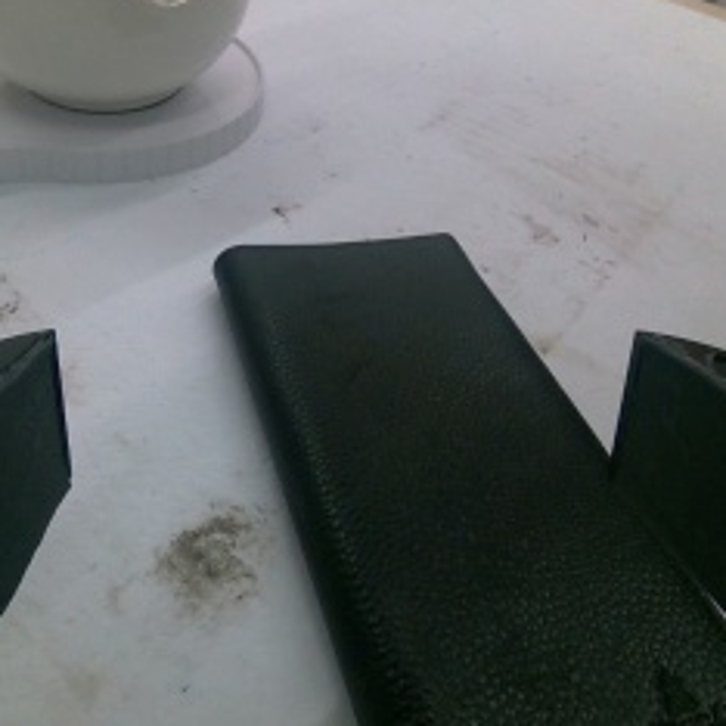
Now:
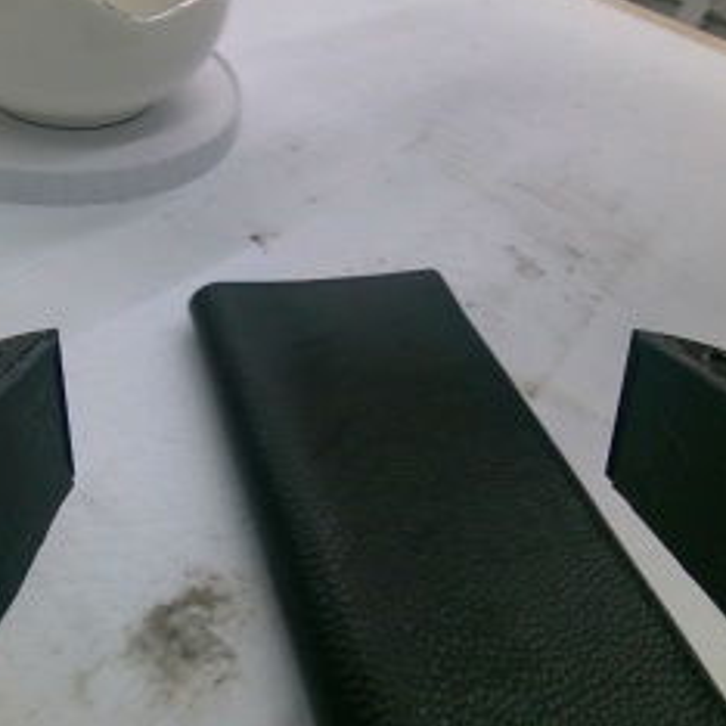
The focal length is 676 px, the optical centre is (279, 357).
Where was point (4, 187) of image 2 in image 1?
[42, 167]
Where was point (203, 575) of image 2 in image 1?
[226, 506]
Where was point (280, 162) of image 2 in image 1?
[302, 142]
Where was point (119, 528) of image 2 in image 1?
[148, 465]
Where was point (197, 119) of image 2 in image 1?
[221, 103]
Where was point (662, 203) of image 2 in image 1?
[682, 174]
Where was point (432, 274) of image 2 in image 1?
[447, 239]
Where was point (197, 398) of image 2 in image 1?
[221, 353]
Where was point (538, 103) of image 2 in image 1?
[558, 83]
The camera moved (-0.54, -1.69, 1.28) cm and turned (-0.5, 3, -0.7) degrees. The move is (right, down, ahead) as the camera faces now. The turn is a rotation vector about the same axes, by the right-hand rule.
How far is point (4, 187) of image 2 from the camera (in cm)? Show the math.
Same point in image 1: (42, 167)
Lens distortion: small
Without the rotation = (42, 167) rotated by (0.5, -3, 0.7) degrees = (3, 154)
Disparity in y = 154 - 187 = -33 px
Pixels from centre = 154 - 357 = -203 px
Depth = (focal length * move down - pixels from centre * move ahead) / disparity = (676 * (-1.69) - (-203) * 1.28) / (-33) = (-1142.44 - (-259.84)) / (-33) = -882.6 / (-33) = 26.7 cm
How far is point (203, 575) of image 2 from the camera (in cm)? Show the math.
Same point in image 1: (226, 506)
Lens distortion: small
Without the rotation = (226, 506) rotated by (0.5, -3, 0.7) degrees = (189, 500)
Disparity in y = 500 - 575 = -75 px
Pixels from centre = 500 - 357 = 143 px
Depth = (focal length * move down - pixels from centre * move ahead) / disparity = (676 * (-1.69) - 143 * 1.28) / (-75) = (-1142.44 - 183.04) / (-75) = -1325.48 / (-75) = 17.7 cm
